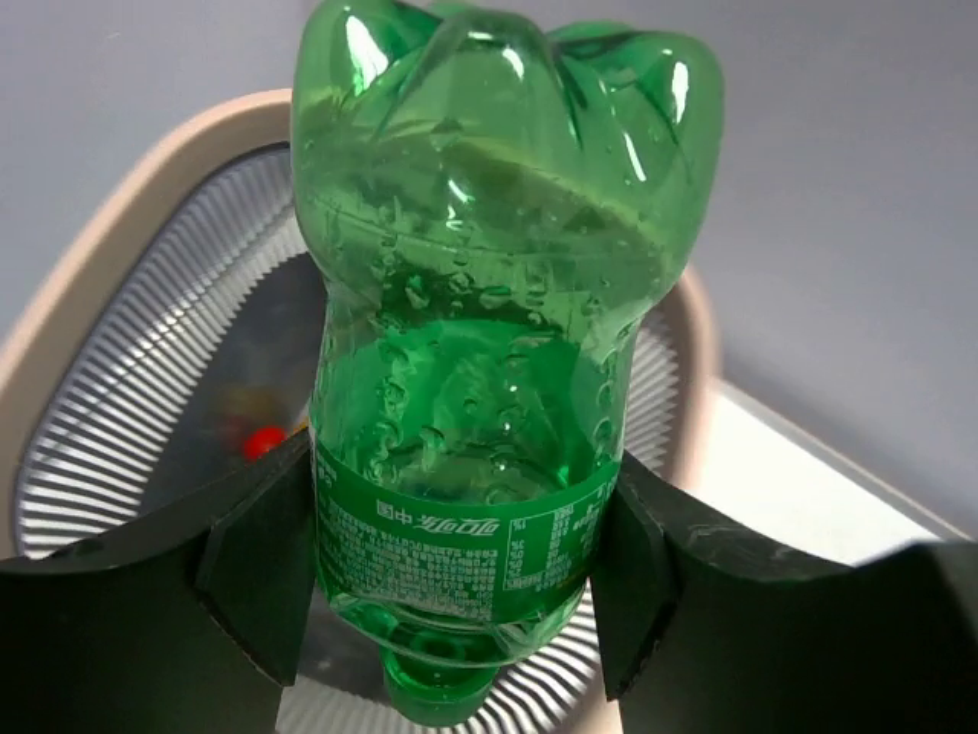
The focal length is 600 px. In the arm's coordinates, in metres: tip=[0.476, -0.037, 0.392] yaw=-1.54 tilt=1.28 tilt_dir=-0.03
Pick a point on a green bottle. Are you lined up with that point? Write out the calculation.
Green bottle: at (489, 308)
Where the gripper would land, going straight down: (455, 440)
Error right in the image ~ -0.002 m
Error up in the image ~ 0.008 m
Image right, in the arm's axes = (cos(yaw), sin(yaw)) = (cos(-1.54), sin(-1.54)) = (0.031, -1.000)
Image up, in the arm's axes = (-sin(yaw), cos(yaw)) = (1.000, 0.031)
Move = error right * image right + error up * image up = -0.002 * (0.031, -1.000) + 0.008 * (1.000, 0.031) = (0.008, 0.002) m
Goal = tip + move = (0.476, -0.037) + (0.008, 0.002) = (0.484, -0.035) m
Length of the move = sqrt(0.008**2 + 0.002**2) = 0.008 m
Lined up (within 0.02 m)? 0.008 < 0.02, so yes
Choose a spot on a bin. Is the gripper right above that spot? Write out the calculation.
Bin: at (93, 308)
Where the gripper would land, going straight down: (455, 440)
Error right in the image ~ -0.131 m
Error up in the image ~ 0.069 m
Image right, in the arm's axes = (cos(yaw), sin(yaw)) = (cos(-1.54), sin(-1.54)) = (0.031, -1.000)
Image up, in the arm's axes = (-sin(yaw), cos(yaw)) = (1.000, 0.031)
Move = error right * image right + error up * image up = -0.131 * (0.031, -1.000) + 0.069 * (1.000, 0.031) = (0.065, 0.133) m
Goal = tip + move = (0.476, -0.037) + (0.065, 0.133) = (0.541, 0.096) m
Length of the move = sqrt(0.065**2 + 0.133**2) = 0.148 m
Lined up (within 0.02 m)? 0.148 >= 0.02, so no
